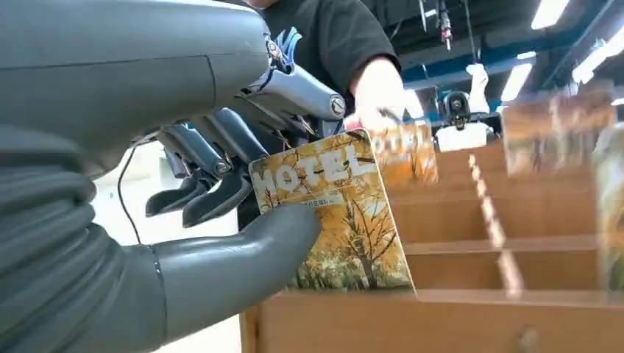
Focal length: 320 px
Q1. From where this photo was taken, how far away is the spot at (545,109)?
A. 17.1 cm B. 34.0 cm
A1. A.

